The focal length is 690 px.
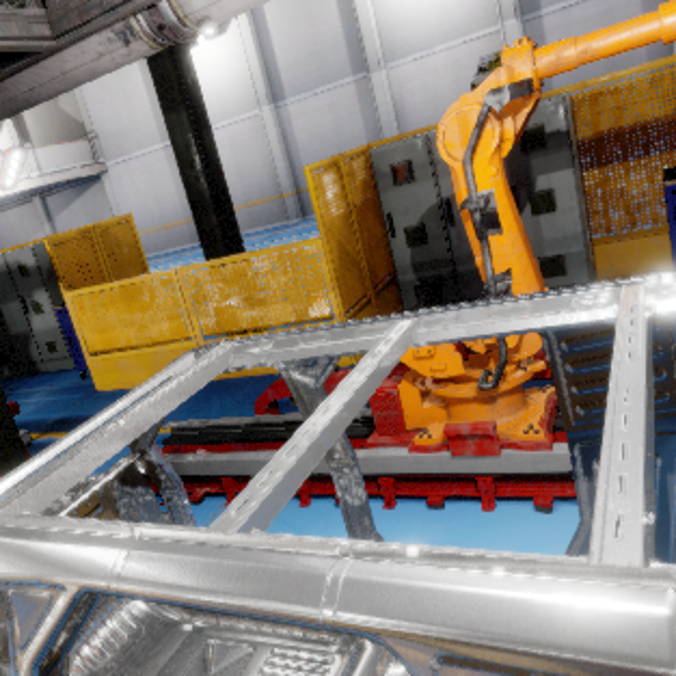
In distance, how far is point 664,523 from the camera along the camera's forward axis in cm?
248

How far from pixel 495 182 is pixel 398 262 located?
487cm

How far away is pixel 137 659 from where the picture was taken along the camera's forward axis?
315 cm

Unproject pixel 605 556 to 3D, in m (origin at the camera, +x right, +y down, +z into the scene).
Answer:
(0.34, 0.29, 0.96)

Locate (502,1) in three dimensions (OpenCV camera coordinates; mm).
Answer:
(4341, -9375, 20985)

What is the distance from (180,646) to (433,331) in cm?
213

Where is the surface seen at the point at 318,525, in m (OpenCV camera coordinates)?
(-0.16, 1.31, 4.76)

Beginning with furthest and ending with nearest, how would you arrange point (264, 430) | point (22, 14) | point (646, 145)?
point (646, 145)
point (264, 430)
point (22, 14)

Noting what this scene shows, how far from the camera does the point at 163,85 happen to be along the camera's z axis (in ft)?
28.4

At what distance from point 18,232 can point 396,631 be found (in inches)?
1332

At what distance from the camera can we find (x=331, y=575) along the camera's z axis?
1.03 m

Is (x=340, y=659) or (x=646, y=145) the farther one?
(x=646, y=145)

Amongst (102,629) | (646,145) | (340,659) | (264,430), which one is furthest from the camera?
(646,145)

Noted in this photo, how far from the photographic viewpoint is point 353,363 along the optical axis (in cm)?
802

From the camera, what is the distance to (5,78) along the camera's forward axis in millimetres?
4291

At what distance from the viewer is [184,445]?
6.17 metres

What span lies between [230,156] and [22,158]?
7.51 m

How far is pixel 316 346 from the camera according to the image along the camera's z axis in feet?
7.67

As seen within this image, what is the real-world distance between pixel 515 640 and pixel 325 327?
1585 millimetres

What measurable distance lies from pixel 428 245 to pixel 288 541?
25.2ft

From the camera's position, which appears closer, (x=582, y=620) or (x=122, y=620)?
(x=582, y=620)

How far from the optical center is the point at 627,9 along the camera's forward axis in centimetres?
2037

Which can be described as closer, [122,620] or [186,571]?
[186,571]
